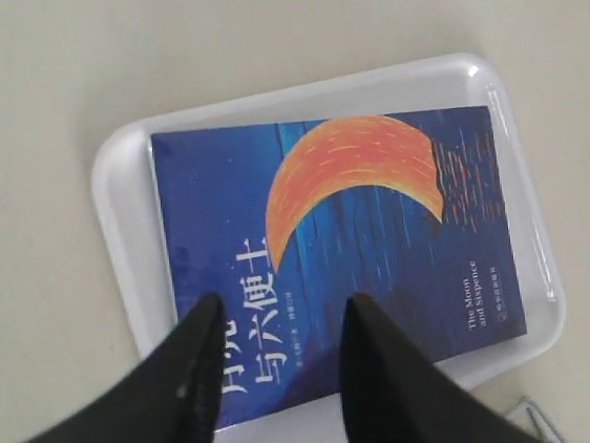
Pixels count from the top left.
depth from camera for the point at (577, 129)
Roughly 37.2 centimeters.
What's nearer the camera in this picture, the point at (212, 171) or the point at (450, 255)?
The point at (212, 171).
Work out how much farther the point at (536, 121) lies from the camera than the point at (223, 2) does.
Roughly 8.1 centimeters.
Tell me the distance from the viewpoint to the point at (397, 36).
Roughly 31.8 centimeters.
